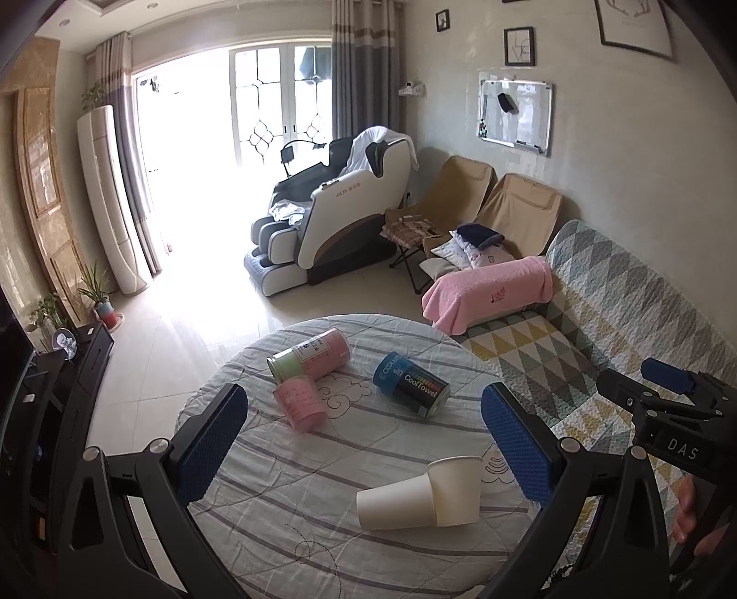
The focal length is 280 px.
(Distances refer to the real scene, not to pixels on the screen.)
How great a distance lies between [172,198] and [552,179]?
11.036 feet

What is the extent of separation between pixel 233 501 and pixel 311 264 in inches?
66.97

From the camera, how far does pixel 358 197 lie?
5.941 feet

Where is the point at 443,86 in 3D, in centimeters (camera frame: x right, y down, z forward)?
(65.0, -171.8, 170.2)

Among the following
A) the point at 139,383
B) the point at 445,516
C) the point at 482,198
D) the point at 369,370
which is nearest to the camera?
the point at 445,516

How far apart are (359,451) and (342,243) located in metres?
1.715

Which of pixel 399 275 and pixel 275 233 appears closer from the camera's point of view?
pixel 275 233

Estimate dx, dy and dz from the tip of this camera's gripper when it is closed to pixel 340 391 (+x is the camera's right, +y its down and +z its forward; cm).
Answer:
(-3.6, 11.3, 33.0)

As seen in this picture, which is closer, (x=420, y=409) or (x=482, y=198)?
(x=420, y=409)

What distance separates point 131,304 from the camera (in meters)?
1.866

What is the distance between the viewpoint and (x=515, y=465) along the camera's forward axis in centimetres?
7.7

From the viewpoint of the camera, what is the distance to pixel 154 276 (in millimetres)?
2235

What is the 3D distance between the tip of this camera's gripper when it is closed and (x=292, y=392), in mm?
295

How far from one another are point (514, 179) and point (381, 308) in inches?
46.32

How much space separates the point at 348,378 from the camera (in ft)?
1.586

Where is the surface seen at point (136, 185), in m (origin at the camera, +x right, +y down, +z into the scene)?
(-2.035, -1.057, 1.785)

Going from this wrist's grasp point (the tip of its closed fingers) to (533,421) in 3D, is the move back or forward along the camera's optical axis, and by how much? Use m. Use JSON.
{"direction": "back", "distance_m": 0.053}

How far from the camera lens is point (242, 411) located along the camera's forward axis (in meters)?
0.103

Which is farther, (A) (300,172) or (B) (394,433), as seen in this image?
(A) (300,172)

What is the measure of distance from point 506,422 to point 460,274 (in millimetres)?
1014

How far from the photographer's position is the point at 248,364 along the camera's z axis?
503 millimetres

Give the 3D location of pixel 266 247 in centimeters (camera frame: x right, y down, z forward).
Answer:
(-65.3, -38.2, 185.4)

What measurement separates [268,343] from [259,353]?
0.101 ft

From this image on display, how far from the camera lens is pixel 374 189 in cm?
186.0

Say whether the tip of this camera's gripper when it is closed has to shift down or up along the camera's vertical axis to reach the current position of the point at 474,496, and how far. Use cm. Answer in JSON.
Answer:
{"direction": "down", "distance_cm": 19.8}

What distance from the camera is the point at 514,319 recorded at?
44.05 inches

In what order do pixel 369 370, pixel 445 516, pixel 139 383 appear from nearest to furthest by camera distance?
pixel 445 516
pixel 369 370
pixel 139 383
